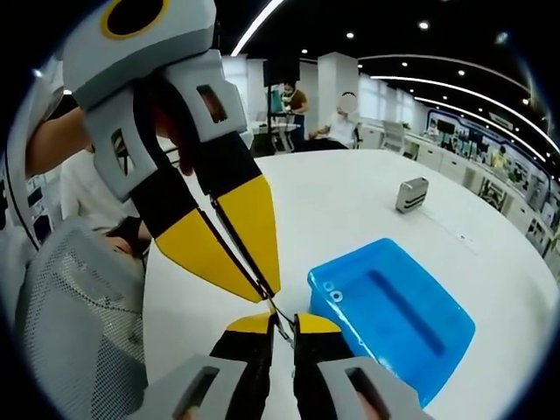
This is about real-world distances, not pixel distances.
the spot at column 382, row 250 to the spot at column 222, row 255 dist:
20.9 cm
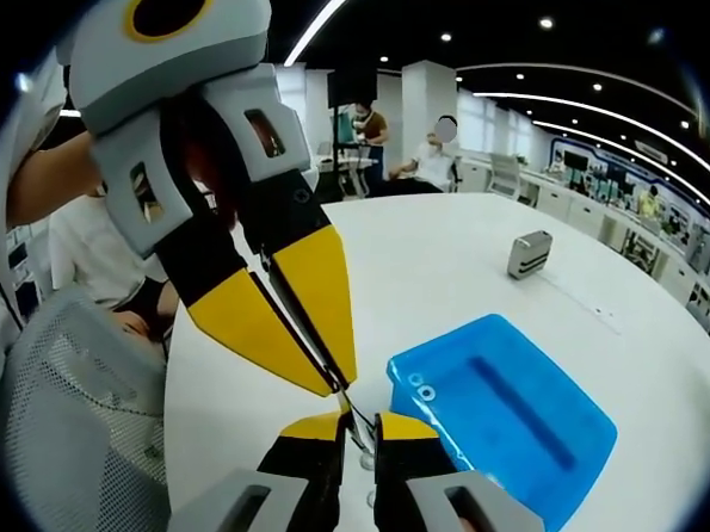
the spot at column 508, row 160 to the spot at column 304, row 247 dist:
298.3 cm
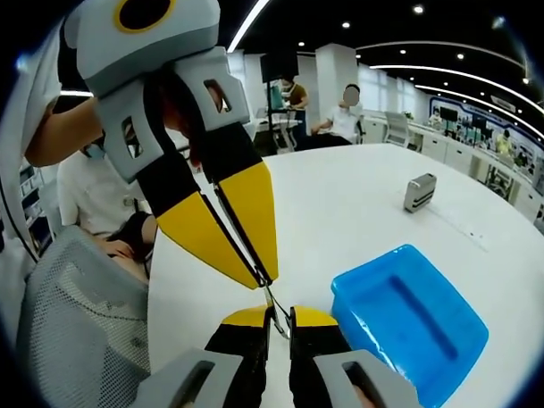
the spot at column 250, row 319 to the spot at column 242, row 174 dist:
7.0 cm
